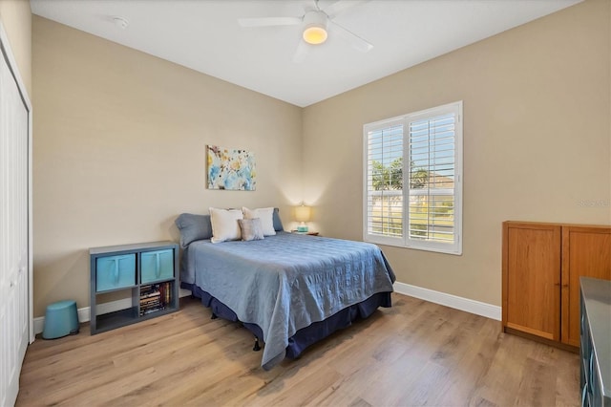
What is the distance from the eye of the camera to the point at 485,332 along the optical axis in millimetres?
2434

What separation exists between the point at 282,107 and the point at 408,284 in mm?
3334

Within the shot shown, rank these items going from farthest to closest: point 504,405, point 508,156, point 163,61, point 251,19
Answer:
point 163,61, point 508,156, point 251,19, point 504,405

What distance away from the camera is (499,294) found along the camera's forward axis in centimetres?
268

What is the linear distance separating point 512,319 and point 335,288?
5.26ft

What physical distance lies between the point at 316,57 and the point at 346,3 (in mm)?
1185

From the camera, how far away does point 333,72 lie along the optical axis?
11.4 ft

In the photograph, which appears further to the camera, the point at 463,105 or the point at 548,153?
the point at 463,105

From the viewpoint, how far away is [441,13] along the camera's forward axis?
2.36 metres

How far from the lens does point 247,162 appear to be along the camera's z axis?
13.1 ft

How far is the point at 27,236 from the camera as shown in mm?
2162

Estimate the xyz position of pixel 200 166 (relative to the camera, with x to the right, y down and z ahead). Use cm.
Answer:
(-139, -48, 350)

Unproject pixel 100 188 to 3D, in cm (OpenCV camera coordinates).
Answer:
(-211, -15, 274)

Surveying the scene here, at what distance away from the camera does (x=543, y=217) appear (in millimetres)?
2426

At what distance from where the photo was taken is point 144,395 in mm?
1649

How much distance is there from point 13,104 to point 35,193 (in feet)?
3.56

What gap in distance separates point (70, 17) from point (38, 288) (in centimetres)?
250

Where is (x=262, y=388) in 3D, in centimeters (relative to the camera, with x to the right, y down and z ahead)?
(-28, 119, 171)

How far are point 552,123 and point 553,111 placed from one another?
11 cm

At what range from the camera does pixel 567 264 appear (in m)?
2.09

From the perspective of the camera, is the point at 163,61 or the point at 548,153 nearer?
the point at 548,153

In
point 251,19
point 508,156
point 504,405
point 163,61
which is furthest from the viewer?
point 163,61
